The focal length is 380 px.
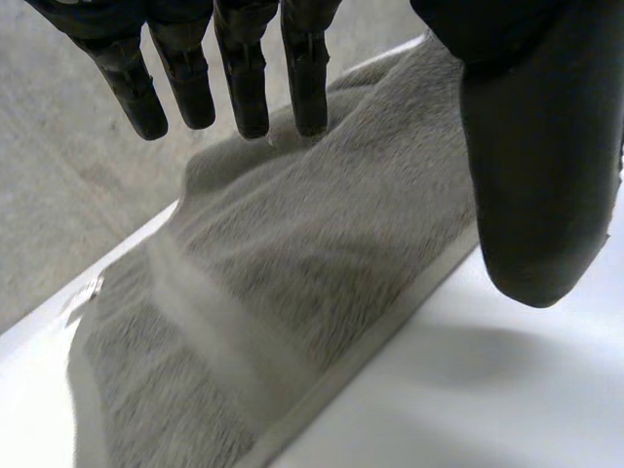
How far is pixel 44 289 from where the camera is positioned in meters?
0.554

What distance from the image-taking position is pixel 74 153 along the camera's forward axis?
578 mm

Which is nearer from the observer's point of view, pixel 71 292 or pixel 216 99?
pixel 71 292

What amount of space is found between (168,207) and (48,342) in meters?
0.317

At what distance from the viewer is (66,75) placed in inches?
22.45

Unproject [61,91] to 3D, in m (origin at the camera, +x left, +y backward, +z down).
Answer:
(0.375, -0.566, -0.218)

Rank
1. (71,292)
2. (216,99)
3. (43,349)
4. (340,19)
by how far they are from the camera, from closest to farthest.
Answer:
(43,349) → (71,292) → (216,99) → (340,19)

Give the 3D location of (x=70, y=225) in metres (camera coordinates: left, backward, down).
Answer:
(0.367, -0.576, -0.018)

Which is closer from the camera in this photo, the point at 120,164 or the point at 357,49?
the point at 120,164

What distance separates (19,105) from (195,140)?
25.8cm

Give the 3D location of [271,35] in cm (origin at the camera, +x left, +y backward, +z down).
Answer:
(8.7, -80.2, -42.5)

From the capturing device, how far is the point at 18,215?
534 millimetres

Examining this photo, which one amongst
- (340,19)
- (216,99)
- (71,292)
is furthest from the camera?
(340,19)

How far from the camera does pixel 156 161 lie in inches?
25.81

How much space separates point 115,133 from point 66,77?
9.9cm

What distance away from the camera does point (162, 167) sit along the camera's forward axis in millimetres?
662

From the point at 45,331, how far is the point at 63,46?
42.5cm

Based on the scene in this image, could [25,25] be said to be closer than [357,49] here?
Yes

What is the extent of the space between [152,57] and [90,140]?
18.3cm

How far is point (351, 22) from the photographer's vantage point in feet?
3.106

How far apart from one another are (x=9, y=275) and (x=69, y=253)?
0.255 ft

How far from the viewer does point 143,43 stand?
63.8cm

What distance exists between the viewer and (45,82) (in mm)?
553
